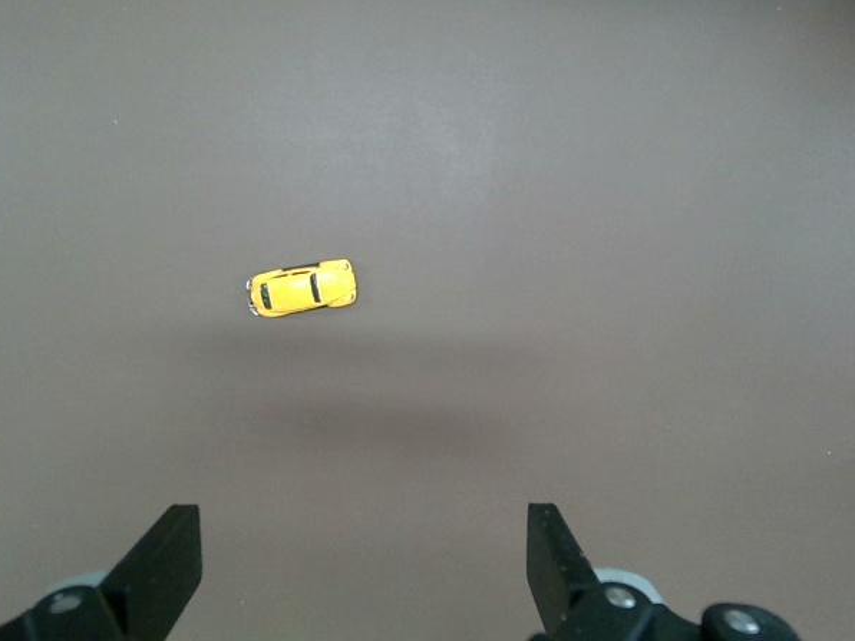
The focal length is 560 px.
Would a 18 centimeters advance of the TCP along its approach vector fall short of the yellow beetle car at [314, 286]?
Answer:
Yes.
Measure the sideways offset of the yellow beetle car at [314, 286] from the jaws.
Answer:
2.9 inches left.
